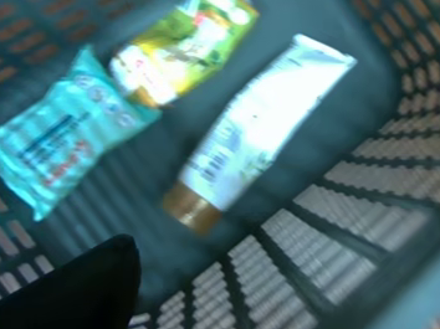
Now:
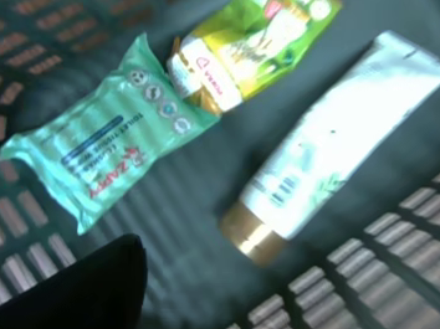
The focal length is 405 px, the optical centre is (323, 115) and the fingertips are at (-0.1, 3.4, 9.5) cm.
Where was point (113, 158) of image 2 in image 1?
[66, 151]
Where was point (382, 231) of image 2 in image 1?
[305, 198]
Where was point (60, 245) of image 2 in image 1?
[20, 231]
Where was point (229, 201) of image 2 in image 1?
[168, 181]
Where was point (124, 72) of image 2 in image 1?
[72, 77]
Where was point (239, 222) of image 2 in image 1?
[178, 198]
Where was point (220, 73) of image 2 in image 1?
[154, 73]
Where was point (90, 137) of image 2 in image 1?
[43, 134]
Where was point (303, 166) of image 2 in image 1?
[231, 146]
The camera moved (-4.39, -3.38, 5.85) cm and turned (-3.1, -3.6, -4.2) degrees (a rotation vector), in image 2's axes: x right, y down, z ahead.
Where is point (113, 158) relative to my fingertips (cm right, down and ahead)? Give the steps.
Match in image 1: (66, 151)
Lens distortion: small
Corrected for the turn = (66, 151) rotated by (3.1, 3.6, 4.2) degrees = (100, 111)
Shift in y = 111 - 158 = -47 px
Pixels from centre = 111 - 115 = -4 px
Depth = (focal length * move down - pixels from centre * move ahead) / shift = (405 * (-3.38) - (-4) * 5.85) / (-47) = (-1368.9 - (-23.4)) / (-47) = -1345.5 / (-47) = 28.6 cm
Right of the camera = (x - centre x) * depth / focal length = (113 - 323) * 28.6 / 405 = -14.8 cm
Down from the camera = (y - centre y) * depth / focal length = (158 - 115) * 28.6 / 405 = 3.0 cm
From the fingertips = (right, down, depth) - fingertips = (-14.8, 3.0, 28.6) - (-0.1, 3.4, 9.5) = (-14.7, -0.4, 19.1) cm
If I closed now, would that point be between the fingertips? no
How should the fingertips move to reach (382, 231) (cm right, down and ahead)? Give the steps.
Match in image 1: (305, 198)
Lens distortion: small
Corrected for the turn = (305, 198) rotated by (3.1, 3.6, 4.2) degrees = (325, 175)
Shift in x = 325 - 382 = -57 px
Pixels from centre = 325 - 323 = 2 px
Depth = (focal length * move right - pixels from centre * move ahead) / shift = (405 * (-4.39) - 2 * 5.85) / (-57) = (-1777.95 - 11.7) / (-57) = -1789.65 / (-57) = 31.4 cm
Right of the camera = (x - centre x) * depth / focal length = (382 - 323) * 31.4 / 405 = 4.6 cm
Down from the camera = (y - centre y) * depth / focal length = (231 - 115) * 31.4 / 405 = 9.0 cm
From the fingertips = (right, down, depth) - fingertips = (4.6, 9.0, 31.4) - (-0.1, 3.4, 9.5) = (4.7, 5.6, 21.9) cm
If I closed now, would that point be between the fingertips? no
